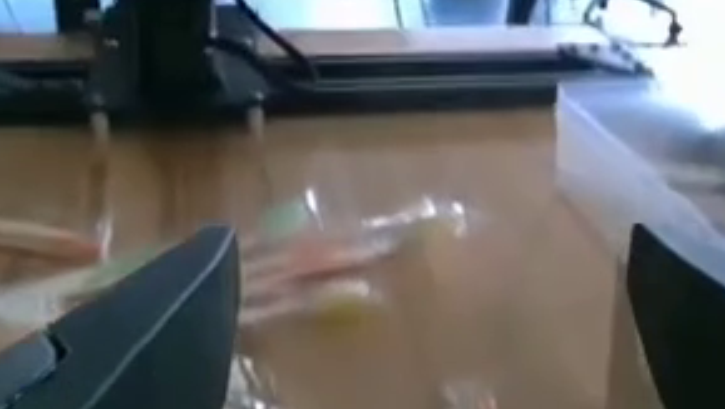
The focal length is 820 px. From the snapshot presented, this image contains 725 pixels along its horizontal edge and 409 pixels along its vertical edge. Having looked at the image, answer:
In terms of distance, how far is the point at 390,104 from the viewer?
2.006ft

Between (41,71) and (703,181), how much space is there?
1.522ft

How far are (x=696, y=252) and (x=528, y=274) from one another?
1.177 ft

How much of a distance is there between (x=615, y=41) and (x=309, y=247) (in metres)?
0.416

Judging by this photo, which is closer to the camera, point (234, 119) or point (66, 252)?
point (66, 252)

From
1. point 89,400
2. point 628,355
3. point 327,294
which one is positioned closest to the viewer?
point 89,400

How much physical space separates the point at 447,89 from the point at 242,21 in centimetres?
17.2

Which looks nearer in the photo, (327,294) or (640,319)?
(640,319)

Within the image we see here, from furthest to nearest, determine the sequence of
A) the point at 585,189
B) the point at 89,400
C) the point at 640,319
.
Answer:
1. the point at 585,189
2. the point at 640,319
3. the point at 89,400

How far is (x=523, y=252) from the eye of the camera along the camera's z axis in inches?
18.24

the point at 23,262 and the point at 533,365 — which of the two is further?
the point at 23,262

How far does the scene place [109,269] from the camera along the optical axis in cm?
41.7

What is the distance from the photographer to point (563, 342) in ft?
1.314

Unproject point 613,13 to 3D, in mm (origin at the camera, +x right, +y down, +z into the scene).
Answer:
(1072, -816, 3399)

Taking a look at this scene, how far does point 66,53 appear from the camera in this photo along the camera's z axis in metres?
0.628

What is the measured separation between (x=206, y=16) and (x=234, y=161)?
4.24 inches

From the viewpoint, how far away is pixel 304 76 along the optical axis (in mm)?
614

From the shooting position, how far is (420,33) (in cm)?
72.1

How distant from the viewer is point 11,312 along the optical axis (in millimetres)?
353

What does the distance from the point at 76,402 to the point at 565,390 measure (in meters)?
0.337

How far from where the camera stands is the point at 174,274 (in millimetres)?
89

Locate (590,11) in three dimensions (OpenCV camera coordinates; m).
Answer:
(0.954, -0.808, 3.323)

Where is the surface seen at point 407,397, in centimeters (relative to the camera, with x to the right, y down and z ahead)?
(2.0, 8.2, 36.4)
